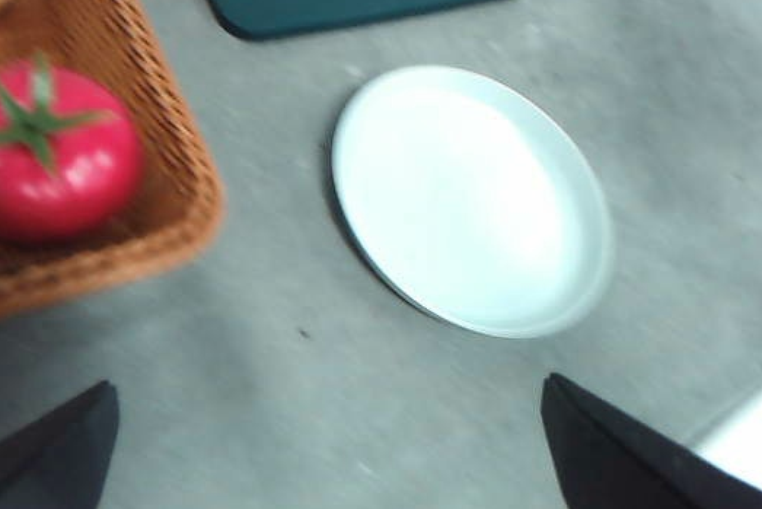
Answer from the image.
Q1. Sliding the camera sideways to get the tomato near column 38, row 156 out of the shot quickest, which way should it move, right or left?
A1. right

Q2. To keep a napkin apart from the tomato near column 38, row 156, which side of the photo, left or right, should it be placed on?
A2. right

